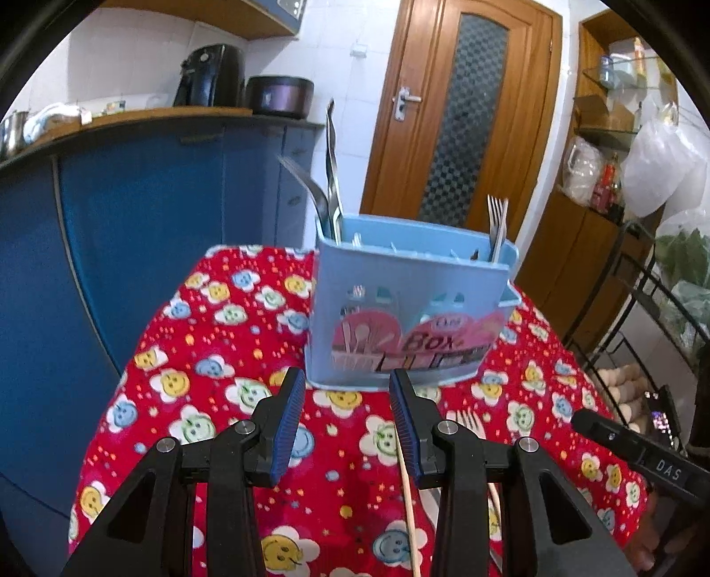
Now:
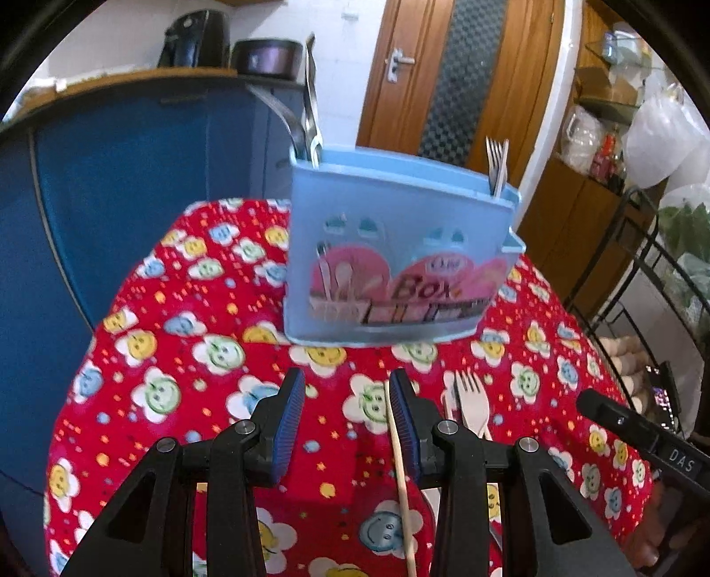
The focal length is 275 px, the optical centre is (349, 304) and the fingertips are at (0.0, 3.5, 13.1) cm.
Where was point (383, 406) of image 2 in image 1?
[393, 442]
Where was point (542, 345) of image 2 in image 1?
[538, 383]
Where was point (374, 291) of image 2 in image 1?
[387, 345]
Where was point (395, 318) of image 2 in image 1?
[405, 366]
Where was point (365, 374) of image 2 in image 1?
[378, 415]
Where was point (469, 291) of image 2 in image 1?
[469, 341]
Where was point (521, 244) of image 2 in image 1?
[518, 296]
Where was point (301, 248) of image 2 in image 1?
[325, 309]
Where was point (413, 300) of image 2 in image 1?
[420, 351]
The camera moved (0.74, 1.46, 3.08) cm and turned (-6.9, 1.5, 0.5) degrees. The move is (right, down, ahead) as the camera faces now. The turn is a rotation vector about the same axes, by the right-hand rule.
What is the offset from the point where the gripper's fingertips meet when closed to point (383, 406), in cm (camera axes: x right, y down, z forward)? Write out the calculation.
Same point in image 1: (393, 442)
Lens distortion: too large to triangulate
Depth by eye ~ 17.3 cm
Right of the camera ~ 2.3 cm
Down from the camera ~ 6.8 cm
From the fingertips = (right, down, depth) - fingertips = (2.3, 6.8, 17.3) - (0.0, 3.5, 13.1) = (2.3, 3.3, 4.2) cm
Between the fingers? no
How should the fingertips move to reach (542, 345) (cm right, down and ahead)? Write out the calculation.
Same point in image 1: (538, 383)
Lens distortion: too large to triangulate
Depth by eye ~ 23.4 cm
Right of the camera ~ 20.3 cm
Down from the camera ~ 4.3 cm
From the fingertips = (right, down, depth) - fingertips = (20.3, 4.3, 23.4) - (0.0, 3.5, 13.1) = (20.3, 0.8, 10.3) cm
Between the fingers? no
